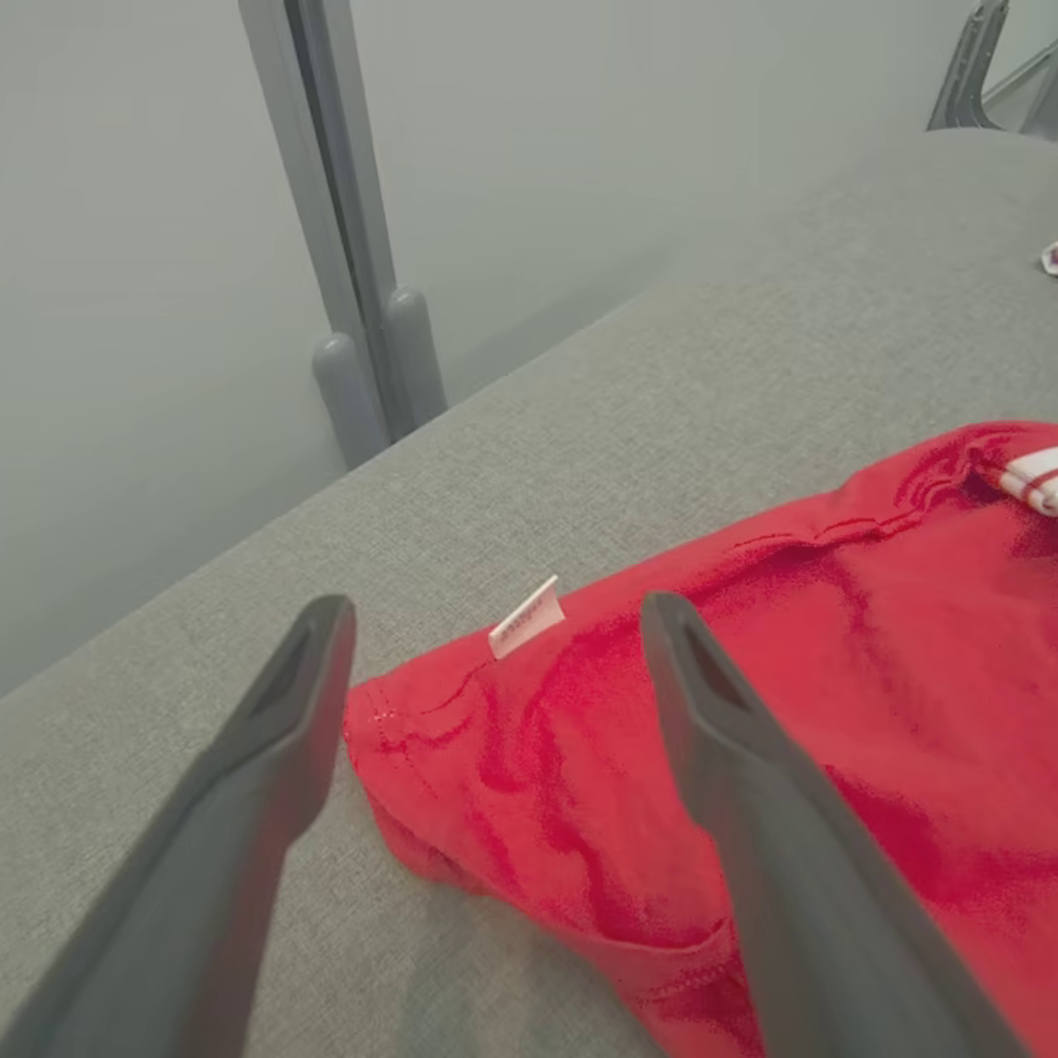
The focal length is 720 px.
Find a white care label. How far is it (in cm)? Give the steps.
Location: (538, 614)
Edges: (493, 655), (558, 597)
Size in pixels = sqrt((558 - 493)^2 + (655 - 597)^2) = 87 px
Real size ≈ 2.7 cm
Depth = focal length * real size / size in pixels = 720 * 2.7 / 87 = 22.3 cm
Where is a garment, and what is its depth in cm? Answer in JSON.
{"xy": [995, 622], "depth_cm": 19.4}
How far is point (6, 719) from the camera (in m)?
0.251
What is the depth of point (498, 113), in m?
0.536
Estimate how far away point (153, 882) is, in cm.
6.2
